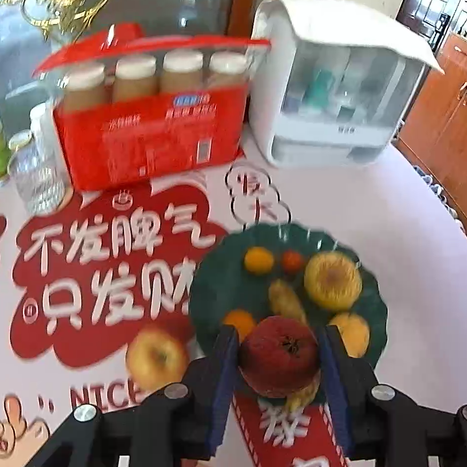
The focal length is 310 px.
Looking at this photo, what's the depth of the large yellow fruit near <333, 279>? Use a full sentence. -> Along the camera's viewing axis, the large yellow fruit near <333, 279> is 34.6 cm out.
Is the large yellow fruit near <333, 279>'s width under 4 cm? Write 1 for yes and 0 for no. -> 0
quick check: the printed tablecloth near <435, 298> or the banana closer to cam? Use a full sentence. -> Measured from the camera, the closer of the printed tablecloth and the banana is the banana.
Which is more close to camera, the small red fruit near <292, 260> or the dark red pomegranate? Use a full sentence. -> Of the dark red pomegranate and the small red fruit near <292, 260>, the one nearer the lens is the dark red pomegranate.
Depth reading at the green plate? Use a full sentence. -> The estimated depth of the green plate from the camera is 36.2 cm.
